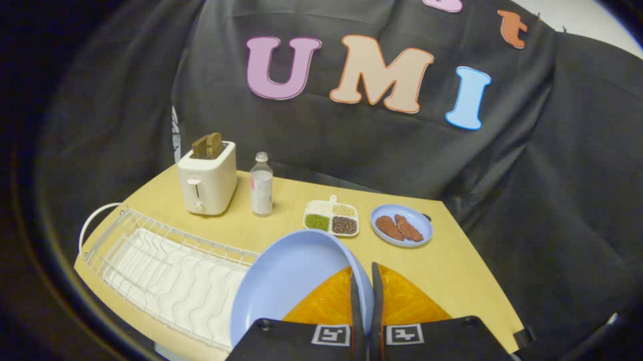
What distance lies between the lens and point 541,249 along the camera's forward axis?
19.00 inches

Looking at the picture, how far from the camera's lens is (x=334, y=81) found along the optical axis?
0.752 m

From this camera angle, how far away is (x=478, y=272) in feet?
1.369

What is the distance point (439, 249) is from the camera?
514 mm

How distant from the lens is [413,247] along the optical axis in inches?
20.74

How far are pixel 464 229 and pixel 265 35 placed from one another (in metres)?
1.383

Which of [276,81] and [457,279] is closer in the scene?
[457,279]

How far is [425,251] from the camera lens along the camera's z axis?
515 millimetres

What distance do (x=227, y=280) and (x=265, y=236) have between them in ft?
0.612

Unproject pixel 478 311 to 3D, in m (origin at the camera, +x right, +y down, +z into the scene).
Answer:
(0.327, 0.347, 0.309)

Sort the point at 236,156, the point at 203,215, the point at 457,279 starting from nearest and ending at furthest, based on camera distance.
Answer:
the point at 457,279 → the point at 203,215 → the point at 236,156

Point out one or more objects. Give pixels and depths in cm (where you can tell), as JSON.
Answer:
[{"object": "white wire dish rack", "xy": [163, 265]}, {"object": "bare bench", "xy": [442, 265], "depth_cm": 45.9}, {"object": "light blue plate", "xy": [289, 279], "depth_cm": 21.3}, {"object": "toaster", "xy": [207, 178], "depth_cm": 52.2}, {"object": "bottle", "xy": [261, 184], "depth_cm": 56.0}]

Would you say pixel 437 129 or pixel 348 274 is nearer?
pixel 348 274

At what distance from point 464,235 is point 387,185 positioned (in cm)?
41.1

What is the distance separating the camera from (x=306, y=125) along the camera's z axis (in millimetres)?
853

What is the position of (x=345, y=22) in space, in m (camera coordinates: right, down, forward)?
(0.047, -0.697, 0.627)

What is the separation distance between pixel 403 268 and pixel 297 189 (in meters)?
0.458

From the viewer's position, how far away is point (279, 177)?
0.984 metres
